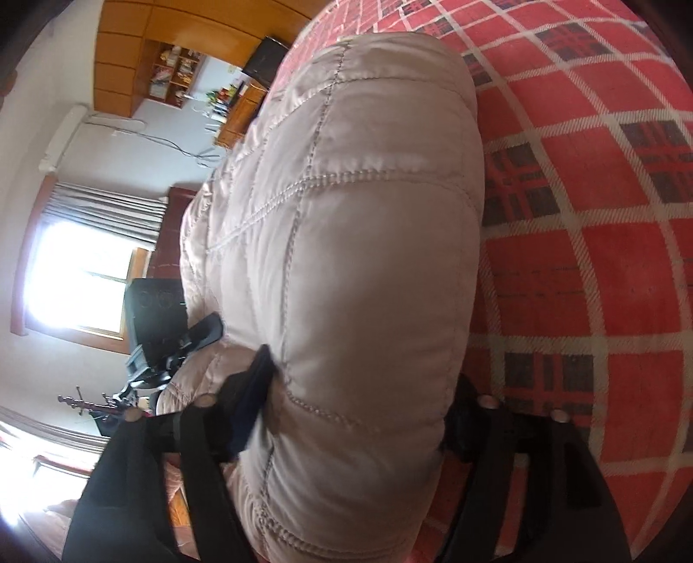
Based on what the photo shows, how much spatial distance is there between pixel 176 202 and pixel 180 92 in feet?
4.79

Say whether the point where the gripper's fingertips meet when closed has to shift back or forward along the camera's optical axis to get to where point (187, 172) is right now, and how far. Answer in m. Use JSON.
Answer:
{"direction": "forward", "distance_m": 2.252}

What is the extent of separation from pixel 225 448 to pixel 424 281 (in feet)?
0.27

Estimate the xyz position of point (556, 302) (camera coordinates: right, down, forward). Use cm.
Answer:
(9.3, 0.9, 9.3)

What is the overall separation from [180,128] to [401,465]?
11.659ft

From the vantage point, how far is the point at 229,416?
7.2 centimetres

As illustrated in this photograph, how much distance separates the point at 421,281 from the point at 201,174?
320.7 centimetres

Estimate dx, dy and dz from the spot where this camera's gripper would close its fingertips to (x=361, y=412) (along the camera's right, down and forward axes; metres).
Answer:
(0.003, 0.004, -0.053)

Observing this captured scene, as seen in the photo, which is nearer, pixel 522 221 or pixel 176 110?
pixel 522 221

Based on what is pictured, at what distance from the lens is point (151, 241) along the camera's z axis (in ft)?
6.65

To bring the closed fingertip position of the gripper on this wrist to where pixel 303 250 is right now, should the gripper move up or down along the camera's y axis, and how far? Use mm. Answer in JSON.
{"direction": "up", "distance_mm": 50}

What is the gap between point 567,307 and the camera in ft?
0.29

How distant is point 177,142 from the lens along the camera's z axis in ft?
7.49

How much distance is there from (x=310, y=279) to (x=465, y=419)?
0.251 ft

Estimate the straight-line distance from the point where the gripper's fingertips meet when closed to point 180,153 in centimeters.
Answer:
327.8

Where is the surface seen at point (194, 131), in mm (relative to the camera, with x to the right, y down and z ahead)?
(-1860, -1840, 2418)

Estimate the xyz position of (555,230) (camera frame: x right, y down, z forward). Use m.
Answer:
(0.098, -0.025, 0.097)

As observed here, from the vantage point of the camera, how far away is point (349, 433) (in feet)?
0.25

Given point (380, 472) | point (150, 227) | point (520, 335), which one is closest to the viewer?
point (380, 472)

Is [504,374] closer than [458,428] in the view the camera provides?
No

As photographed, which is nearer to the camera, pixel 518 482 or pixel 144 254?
pixel 518 482

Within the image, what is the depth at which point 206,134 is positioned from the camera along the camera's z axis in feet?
8.28

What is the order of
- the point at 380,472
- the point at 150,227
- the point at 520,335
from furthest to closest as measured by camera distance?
the point at 150,227 → the point at 520,335 → the point at 380,472

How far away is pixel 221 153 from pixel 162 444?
3.41 meters

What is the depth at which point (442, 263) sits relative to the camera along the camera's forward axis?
8.1cm

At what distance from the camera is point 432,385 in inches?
3.10

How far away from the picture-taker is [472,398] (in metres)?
0.08
